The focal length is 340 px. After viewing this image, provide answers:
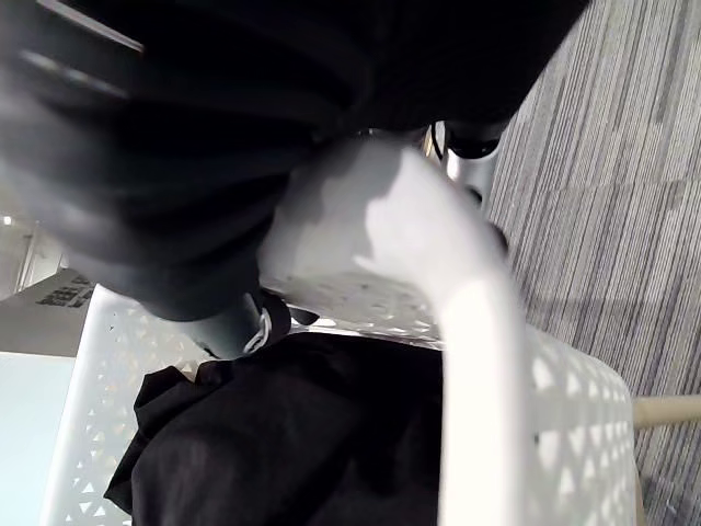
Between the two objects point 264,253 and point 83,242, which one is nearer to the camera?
point 83,242

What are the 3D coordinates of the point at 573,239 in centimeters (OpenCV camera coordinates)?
(33.8, -5.7, 49.0)

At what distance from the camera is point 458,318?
0.205 ft

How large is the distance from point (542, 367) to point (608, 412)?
0.065 m

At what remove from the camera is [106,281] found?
60mm

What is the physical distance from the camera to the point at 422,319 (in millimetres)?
114

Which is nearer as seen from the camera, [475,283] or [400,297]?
[475,283]

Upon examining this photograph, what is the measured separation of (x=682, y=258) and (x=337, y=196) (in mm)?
511

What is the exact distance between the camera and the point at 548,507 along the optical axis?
73 mm

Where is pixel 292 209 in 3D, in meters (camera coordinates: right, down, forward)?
(-0.009, -0.015, 0.076)

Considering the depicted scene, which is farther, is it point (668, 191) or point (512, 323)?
point (668, 191)

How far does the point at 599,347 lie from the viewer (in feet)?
1.447

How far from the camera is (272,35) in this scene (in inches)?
1.67

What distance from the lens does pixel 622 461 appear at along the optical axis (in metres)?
0.124

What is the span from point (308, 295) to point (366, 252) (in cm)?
3.7

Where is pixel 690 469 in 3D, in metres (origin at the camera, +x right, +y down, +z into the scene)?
(0.385, 0.205, 0.364)

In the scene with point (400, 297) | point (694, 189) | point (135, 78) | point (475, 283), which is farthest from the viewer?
point (694, 189)

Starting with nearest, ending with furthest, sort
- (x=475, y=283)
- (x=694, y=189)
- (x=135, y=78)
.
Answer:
(x=135, y=78) → (x=475, y=283) → (x=694, y=189)

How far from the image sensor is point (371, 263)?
70 mm

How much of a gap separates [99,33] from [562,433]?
114mm

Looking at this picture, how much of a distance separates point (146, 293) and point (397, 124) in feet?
0.183

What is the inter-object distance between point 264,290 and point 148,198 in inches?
2.25

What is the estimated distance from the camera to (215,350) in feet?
0.322
